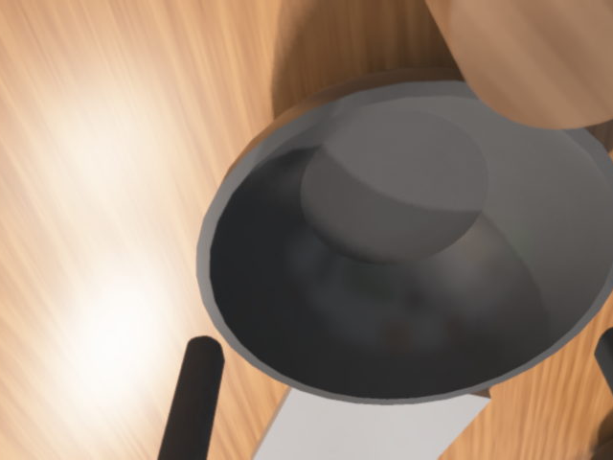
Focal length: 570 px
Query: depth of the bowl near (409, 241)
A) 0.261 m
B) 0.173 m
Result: B) 0.173 m
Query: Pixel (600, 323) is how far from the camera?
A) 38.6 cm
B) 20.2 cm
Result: B) 20.2 cm
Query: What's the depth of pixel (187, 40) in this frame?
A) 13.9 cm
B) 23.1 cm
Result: A) 13.9 cm
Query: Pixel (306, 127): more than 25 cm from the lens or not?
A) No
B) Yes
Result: A) No
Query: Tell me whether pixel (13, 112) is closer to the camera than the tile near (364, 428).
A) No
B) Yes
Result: B) Yes
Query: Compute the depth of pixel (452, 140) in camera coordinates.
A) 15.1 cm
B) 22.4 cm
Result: A) 15.1 cm
